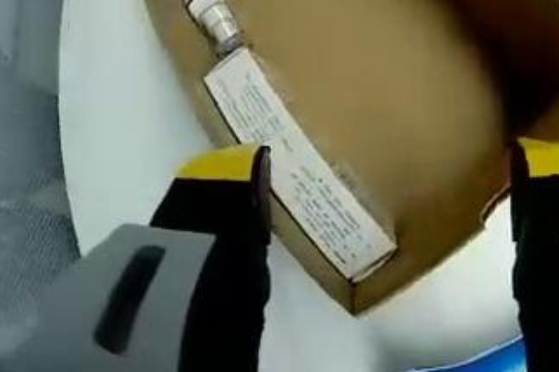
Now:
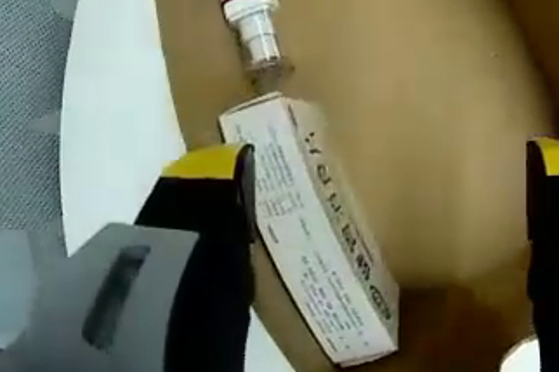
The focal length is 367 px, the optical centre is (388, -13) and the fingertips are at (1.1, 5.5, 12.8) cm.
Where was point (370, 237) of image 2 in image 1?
[349, 172]
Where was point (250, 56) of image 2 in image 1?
[216, 40]
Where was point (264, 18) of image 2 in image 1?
[221, 7]
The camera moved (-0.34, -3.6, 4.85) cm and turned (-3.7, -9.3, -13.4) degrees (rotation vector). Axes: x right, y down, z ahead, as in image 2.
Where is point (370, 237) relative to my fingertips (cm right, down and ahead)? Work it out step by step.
Match in image 1: (349, 172)
Lens distortion: too large to triangulate
Estimated depth ≈ 14.9 cm
Right of the camera ≈ -0.9 cm
Down from the camera ≈ 12.2 cm
From the fingertips = (right, down, depth) − fingertips = (-0.9, 12.2, 14.9) − (1.1, 5.5, 12.8) = (-2.0, 6.7, 2.1) cm
Between the fingers? no
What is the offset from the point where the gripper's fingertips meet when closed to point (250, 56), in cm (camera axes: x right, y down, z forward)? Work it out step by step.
Match in image 1: (216, 40)
Lens distortion: large, but it has little effect on this depth
With the camera's turn undone = (216, 40) rotated by (3.7, 9.3, 13.4) degrees = (280, -18)
Parallax in y = -18 − 56 = -74 px
Pixels from centre = -18 − (-13) = -5 px
Depth = (focal length × move down − pixels from centre × move ahead) ÷ parallax = (367 × (-3.6) − (-5) × 4.85) ÷ (-74) = (-1321.2 − (-24.25)) ÷ (-74) = -1296.95 ÷ (-74) = 17.5 cm
Right of the camera ≈ -7.1 cm
Down from the camera ≈ 3.5 cm
From the fingertips = (right, down, depth) − fingertips = (-7.1, 3.5, 17.5) − (1.1, 5.5, 12.8) = (-8.2, -2.0, 4.7) cm
Between the fingers? no
